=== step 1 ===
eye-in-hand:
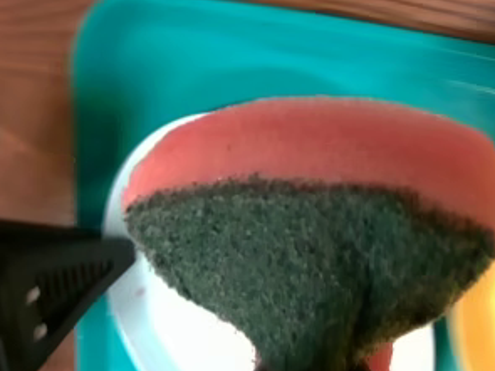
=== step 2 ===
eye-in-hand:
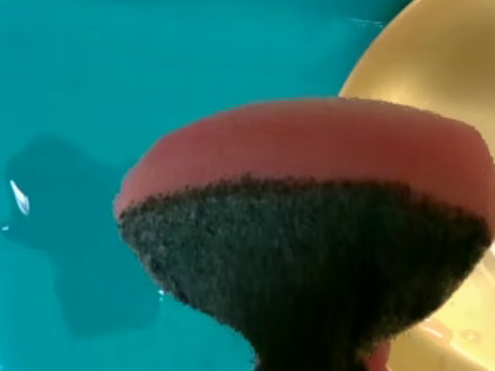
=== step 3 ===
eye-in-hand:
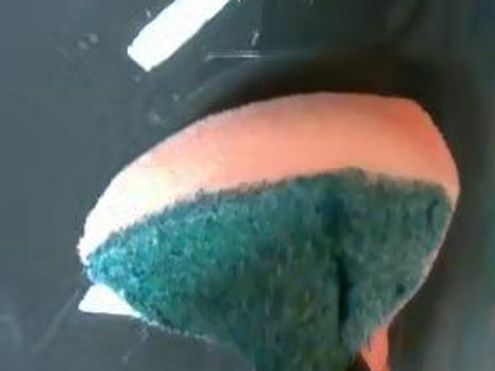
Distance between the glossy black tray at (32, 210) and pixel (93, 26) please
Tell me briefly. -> Roughly 2 inches.
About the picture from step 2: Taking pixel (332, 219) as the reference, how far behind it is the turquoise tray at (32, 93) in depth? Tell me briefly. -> Depth difference is 8 inches.
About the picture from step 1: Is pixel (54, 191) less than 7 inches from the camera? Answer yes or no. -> No
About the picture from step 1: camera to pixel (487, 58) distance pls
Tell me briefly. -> Around 7 inches.
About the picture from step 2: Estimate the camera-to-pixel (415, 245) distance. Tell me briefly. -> 3 inches.
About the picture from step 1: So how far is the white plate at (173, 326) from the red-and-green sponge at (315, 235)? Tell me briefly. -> Close to 11 inches.
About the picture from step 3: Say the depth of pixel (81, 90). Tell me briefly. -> 4 inches from the camera.
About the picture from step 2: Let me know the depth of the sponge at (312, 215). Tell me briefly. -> That's 3 inches.
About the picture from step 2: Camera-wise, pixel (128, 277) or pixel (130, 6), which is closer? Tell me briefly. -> Pixel (130, 6) is nearer.
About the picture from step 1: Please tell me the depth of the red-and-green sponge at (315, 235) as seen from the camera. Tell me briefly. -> The red-and-green sponge at (315, 235) sits about 3 inches away.
